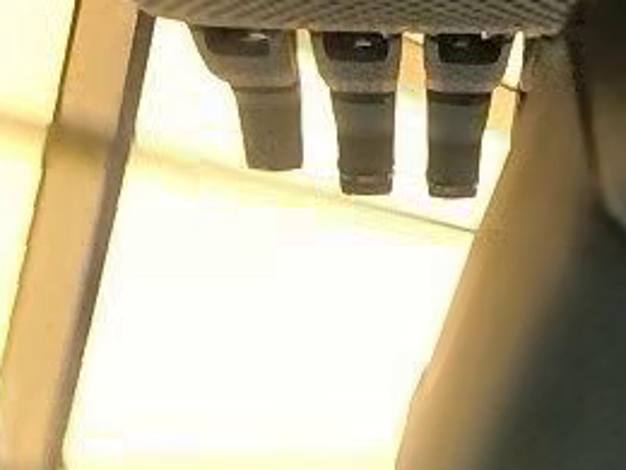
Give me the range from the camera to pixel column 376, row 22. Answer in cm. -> 8.5 cm
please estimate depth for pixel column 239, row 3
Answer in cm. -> 8.3 cm
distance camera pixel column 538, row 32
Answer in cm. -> 7.9 cm
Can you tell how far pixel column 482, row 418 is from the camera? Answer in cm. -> 6.8 cm
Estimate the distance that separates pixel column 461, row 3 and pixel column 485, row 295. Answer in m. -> 0.031 m
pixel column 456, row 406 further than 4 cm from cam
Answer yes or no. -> Yes
